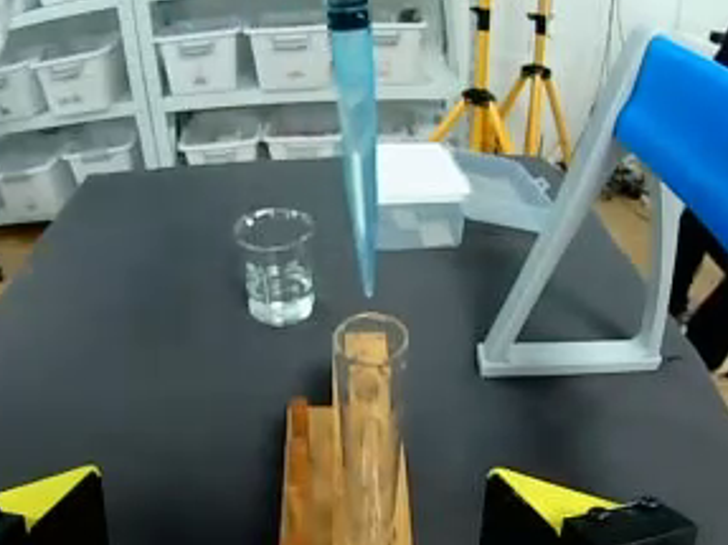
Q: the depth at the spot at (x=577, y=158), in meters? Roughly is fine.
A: 0.33 m
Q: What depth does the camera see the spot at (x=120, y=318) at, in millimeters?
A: 461 mm
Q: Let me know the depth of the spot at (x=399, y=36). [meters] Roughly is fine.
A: 1.68 m
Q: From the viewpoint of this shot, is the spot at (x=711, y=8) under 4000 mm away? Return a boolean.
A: true
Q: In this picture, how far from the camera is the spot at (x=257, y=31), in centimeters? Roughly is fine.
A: 161 cm
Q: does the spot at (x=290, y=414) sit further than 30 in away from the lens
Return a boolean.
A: false
